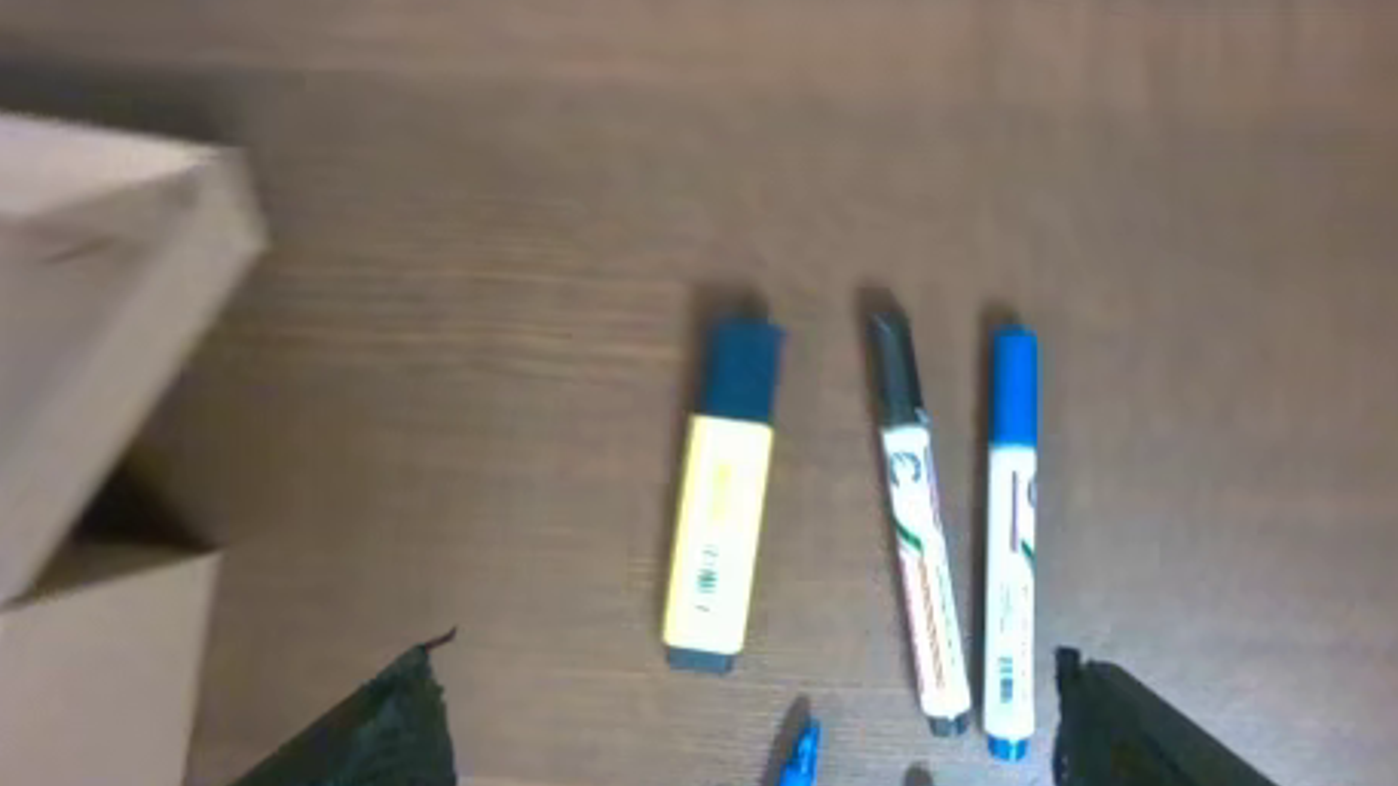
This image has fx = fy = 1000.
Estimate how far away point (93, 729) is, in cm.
28.2
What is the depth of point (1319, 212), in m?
0.343
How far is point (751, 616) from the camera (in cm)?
33.6
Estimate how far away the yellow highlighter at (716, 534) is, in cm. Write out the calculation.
Physical size: about 11.7 cm
Opposite edges: (699, 671), (745, 319)
Apparent size = sqrt((745 - 699)^2 + (671 - 319)^2) = 355 px
Distance from the camera = focal length * physical size / apparent size = 1000 * 11.7 / 355 = 33.0 cm
